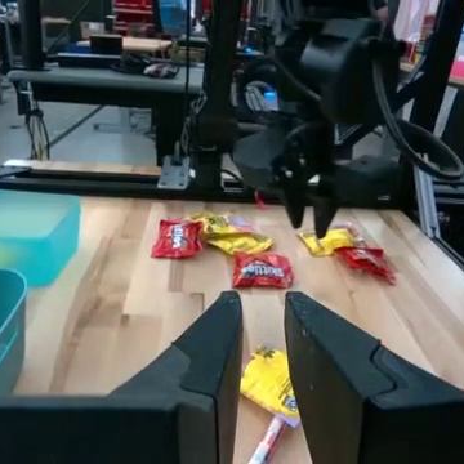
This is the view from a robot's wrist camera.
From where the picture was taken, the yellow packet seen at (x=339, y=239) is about 61 cm away.
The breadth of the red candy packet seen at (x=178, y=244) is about 6 cm.
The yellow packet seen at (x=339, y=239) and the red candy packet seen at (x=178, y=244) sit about 23 cm from each other.
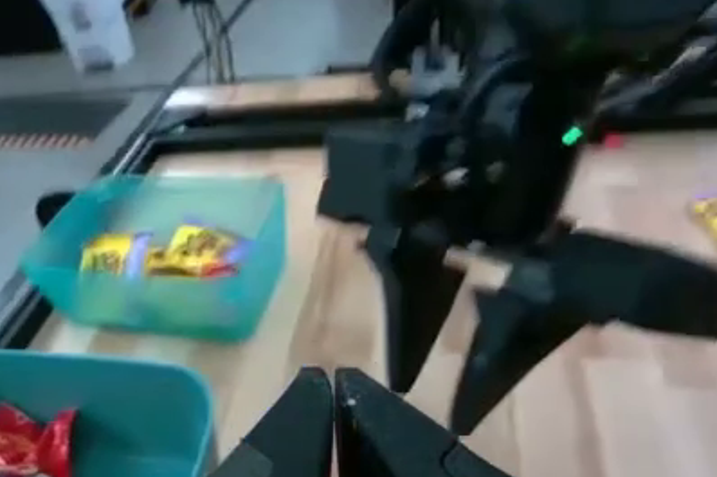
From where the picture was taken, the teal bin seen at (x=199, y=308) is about 41 cm away.
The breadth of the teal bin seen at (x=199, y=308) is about 20 cm.
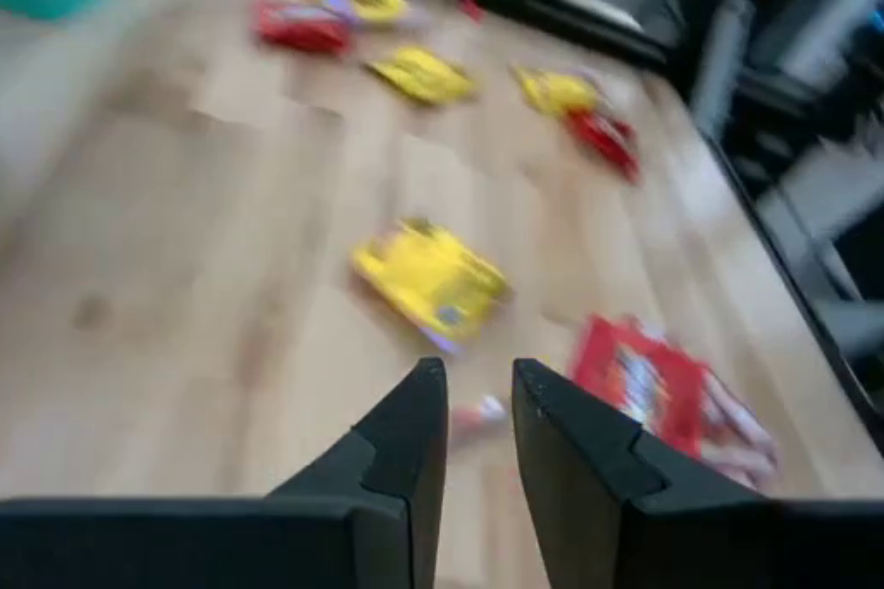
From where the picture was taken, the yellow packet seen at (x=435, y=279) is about 28 cm away.
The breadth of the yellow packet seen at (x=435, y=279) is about 7 cm.
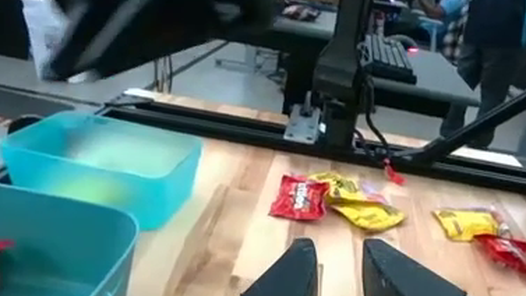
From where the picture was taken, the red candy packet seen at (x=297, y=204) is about 55 cm away.
